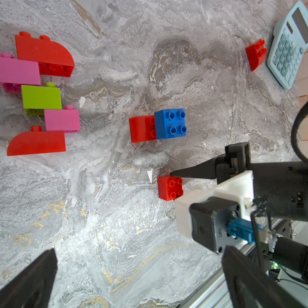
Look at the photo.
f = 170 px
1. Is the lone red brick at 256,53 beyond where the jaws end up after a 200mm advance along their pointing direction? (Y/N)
Y
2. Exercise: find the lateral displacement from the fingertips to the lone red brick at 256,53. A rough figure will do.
right 238mm
